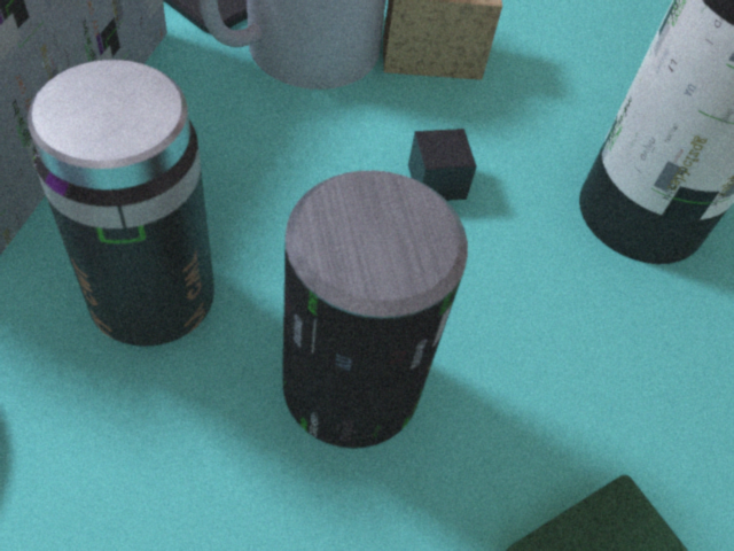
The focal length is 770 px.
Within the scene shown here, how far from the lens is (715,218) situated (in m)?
0.41

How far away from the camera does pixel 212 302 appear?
0.39 meters

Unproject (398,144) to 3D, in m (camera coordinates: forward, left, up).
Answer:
(0.470, -0.019, 0.080)

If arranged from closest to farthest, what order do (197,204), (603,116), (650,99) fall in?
(197,204)
(650,99)
(603,116)

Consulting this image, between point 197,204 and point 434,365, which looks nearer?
point 197,204

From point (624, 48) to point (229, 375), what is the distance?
1.209 ft

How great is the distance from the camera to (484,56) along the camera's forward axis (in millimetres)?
495

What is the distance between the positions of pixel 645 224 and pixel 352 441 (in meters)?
0.20

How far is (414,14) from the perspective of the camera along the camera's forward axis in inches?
18.45

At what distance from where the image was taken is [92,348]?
37.2 cm

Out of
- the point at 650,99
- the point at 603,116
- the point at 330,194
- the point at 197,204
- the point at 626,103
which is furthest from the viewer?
the point at 603,116

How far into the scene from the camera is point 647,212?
1.335 ft

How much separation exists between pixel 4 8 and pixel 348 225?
19.5cm

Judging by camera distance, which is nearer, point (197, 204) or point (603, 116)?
point (197, 204)

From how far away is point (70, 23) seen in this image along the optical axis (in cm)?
39.4

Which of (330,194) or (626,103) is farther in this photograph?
(626,103)

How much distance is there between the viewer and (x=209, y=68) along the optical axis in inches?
19.39

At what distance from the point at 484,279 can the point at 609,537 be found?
0.496 feet

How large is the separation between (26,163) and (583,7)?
402 millimetres

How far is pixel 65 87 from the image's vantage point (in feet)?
0.95

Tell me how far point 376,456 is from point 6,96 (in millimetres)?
240

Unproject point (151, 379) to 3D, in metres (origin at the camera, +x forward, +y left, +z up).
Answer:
(0.366, 0.102, -0.049)

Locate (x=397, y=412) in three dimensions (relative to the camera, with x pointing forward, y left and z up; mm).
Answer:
(331, -13, -59)
